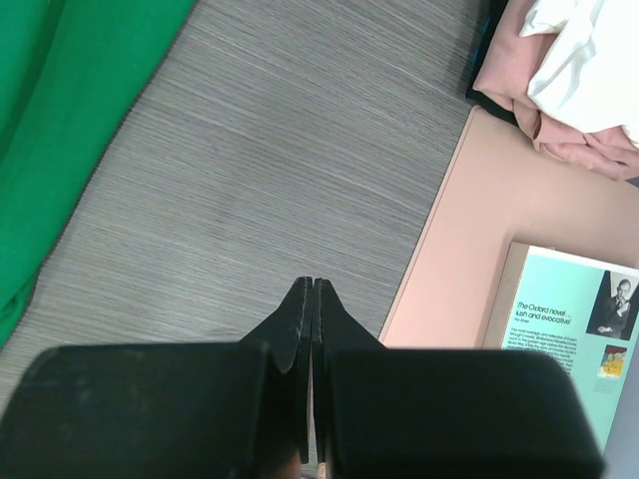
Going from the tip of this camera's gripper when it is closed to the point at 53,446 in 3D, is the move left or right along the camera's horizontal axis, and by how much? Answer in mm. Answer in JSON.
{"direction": "left", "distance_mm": 17}

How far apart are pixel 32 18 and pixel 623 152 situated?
41.0cm

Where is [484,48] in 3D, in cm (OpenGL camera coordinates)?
(11.7, 13.6, -27.7)

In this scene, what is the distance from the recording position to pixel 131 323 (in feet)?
0.871

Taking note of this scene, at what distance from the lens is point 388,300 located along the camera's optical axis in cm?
31.6

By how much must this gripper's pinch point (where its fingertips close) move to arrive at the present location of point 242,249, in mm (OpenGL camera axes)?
(-53, 10, -128)

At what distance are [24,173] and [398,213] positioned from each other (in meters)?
0.247

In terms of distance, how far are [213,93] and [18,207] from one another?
13.4cm

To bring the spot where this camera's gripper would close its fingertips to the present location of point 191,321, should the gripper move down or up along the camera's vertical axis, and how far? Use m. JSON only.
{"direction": "down", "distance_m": 0.041}

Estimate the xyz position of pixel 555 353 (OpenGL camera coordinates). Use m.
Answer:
(0.196, -0.096, -0.323)

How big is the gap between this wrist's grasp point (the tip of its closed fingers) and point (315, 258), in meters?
0.144

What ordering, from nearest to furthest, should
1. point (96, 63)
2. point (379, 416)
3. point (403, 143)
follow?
point (379, 416), point (96, 63), point (403, 143)

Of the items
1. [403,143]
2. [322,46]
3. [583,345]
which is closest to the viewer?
[322,46]

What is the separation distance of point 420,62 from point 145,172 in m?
0.211

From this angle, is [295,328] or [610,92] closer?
[295,328]

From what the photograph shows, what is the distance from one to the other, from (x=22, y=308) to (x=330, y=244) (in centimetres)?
20.2

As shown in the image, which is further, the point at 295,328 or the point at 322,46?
the point at 322,46

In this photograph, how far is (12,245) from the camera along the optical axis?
226mm

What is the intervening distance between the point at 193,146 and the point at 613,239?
362 mm

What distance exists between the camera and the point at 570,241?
1.112 feet

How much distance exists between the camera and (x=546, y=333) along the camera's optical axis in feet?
1.047

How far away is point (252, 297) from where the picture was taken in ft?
0.935

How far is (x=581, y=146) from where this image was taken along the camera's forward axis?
0.295 metres

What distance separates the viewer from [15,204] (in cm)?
22.4

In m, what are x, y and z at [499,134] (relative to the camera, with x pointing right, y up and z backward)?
(0.144, 0.085, -0.313)

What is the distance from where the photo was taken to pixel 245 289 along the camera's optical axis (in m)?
0.283
